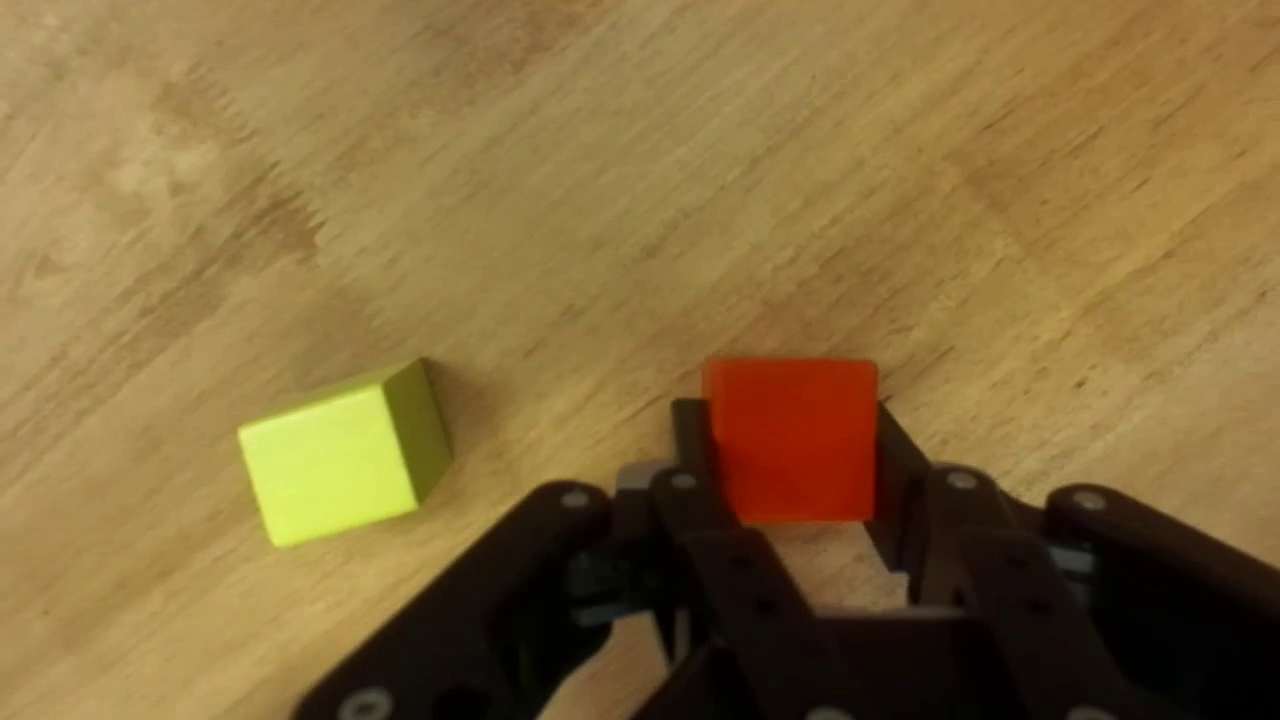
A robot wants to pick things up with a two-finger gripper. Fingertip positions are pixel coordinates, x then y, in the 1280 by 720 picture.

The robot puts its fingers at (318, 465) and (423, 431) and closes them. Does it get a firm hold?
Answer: No

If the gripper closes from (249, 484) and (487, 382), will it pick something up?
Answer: Yes

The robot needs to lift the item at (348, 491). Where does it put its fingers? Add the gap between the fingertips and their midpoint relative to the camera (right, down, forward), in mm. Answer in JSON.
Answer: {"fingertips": [[232, 485], [509, 395]], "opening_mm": 73, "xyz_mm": [-67, 19, 178]}

